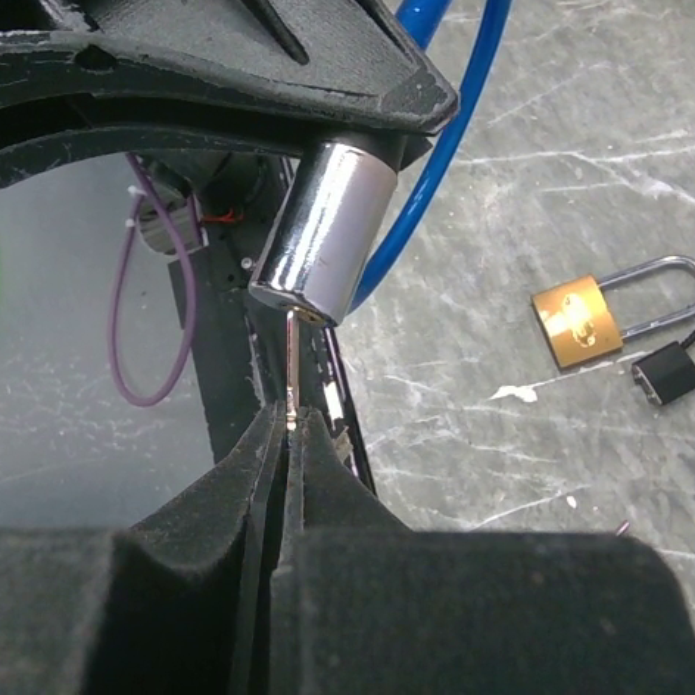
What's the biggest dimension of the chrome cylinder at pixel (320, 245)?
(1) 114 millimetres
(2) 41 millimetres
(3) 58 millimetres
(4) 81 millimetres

(2) 41 millimetres

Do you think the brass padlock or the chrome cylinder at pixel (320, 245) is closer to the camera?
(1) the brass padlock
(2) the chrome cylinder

(2) the chrome cylinder

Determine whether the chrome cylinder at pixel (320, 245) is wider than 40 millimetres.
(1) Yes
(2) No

(2) No

